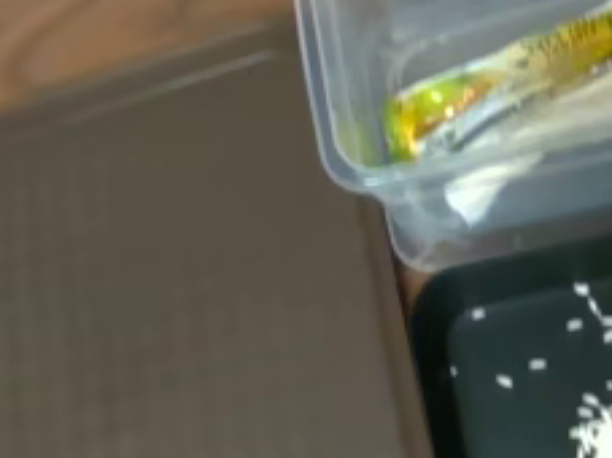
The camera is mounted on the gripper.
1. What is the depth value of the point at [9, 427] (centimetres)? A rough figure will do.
45
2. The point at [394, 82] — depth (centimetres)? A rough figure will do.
44
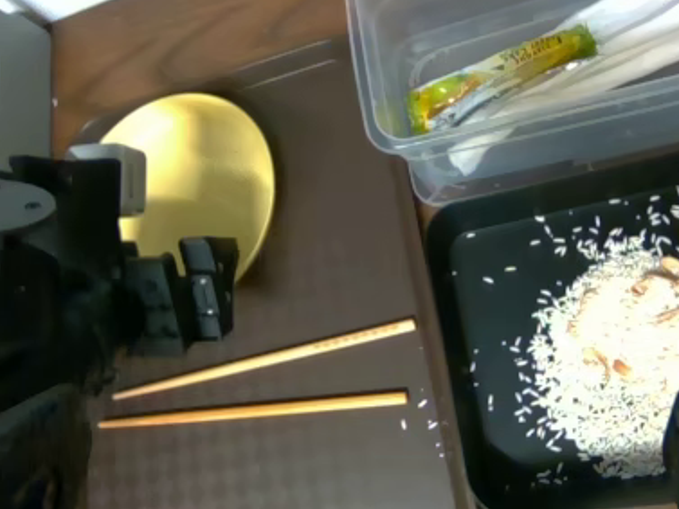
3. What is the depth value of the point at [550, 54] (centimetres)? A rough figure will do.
38
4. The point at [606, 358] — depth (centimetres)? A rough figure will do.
35
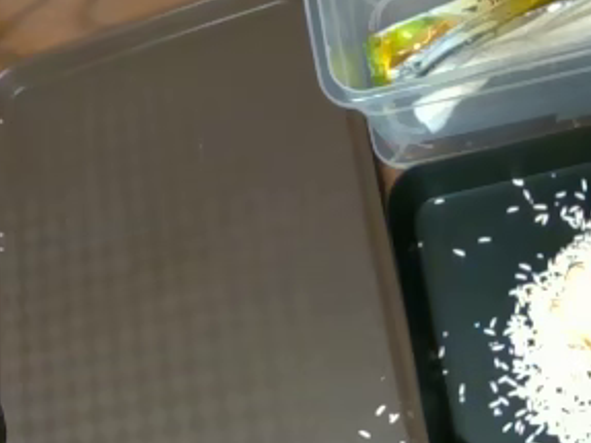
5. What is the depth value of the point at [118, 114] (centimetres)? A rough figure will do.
49
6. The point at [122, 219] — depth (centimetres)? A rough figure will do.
47
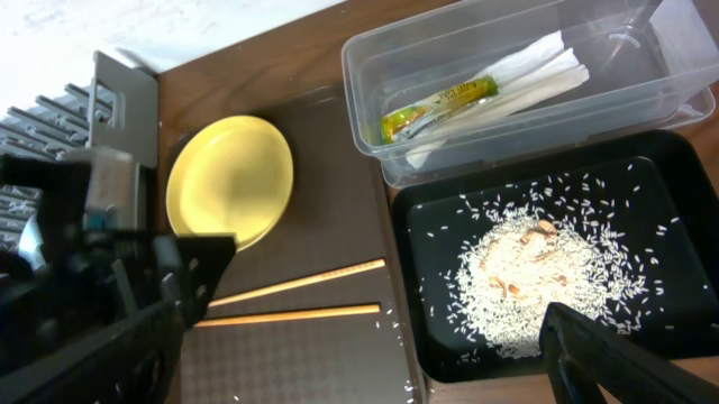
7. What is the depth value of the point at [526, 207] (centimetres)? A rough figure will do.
37
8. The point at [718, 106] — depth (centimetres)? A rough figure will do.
35
